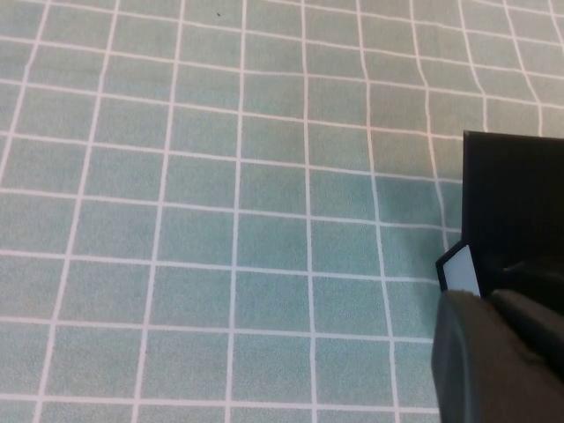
Prompt: Looking at this photo, what's the depth of the spot at column 102, row 132? Report lengths in inches. Round it. Answer in JSON.
Response: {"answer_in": 14}

Prompt: Let me know the depth of the spot at column 538, row 263. Report lengths in inches. Round it. Answer in JSON.
Response: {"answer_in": 12}

Prompt: What's the depth of the case at column 511, row 203 in this frame? Report lengths in inches. Round it. Answer in JSON.
Response: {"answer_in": 13}

Prompt: What distance is the spot at column 277, row 226 from the camera at? Report lengths in inches. Round it. Answer in JSON.
Response: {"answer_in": 13}

Prompt: The case at column 511, row 203 from the spot at column 352, row 209, distance? Report lengths in inches. Round it. Answer in JSON.
Response: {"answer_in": 4}

Prompt: The spot at column 367, row 162 vs the spot at column 533, row 244: is the first one nearer the camera? Answer in JSON.
Response: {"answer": false}

